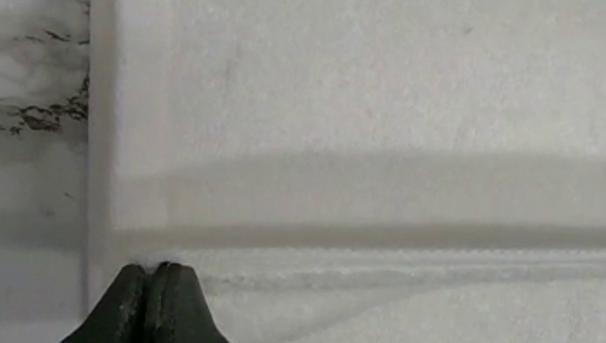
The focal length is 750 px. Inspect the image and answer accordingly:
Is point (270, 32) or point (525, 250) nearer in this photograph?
point (270, 32)

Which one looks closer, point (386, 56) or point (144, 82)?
point (144, 82)

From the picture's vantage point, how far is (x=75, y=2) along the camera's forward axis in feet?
0.598

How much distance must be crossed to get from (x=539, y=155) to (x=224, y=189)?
106 mm

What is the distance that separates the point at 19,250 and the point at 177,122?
0.052 m

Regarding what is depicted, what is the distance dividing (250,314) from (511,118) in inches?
3.95

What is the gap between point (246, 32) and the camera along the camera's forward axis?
7.68 inches

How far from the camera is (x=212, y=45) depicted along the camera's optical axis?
0.627ft

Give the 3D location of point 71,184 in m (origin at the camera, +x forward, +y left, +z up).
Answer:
(0.188, 0.060, -0.003)

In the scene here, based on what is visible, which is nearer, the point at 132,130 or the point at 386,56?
the point at 132,130

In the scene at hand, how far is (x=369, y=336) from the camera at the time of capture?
0.766ft

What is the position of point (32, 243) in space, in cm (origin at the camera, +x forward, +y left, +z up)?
(18.5, 7.0, -1.8)

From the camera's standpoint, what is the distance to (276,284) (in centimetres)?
21.4

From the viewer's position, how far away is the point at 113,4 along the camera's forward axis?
17.7 cm

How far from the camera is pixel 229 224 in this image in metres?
0.204

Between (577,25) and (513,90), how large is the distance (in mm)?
30

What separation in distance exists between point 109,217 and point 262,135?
0.153 feet

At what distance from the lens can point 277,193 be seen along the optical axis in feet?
0.687

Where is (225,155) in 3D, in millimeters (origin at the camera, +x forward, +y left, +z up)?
(199, 21, 4)

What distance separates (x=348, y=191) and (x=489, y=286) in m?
0.064

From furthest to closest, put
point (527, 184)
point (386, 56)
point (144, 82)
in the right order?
point (527, 184) > point (386, 56) > point (144, 82)

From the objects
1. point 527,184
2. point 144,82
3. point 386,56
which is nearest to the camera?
point 144,82

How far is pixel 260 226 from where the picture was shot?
20.9cm
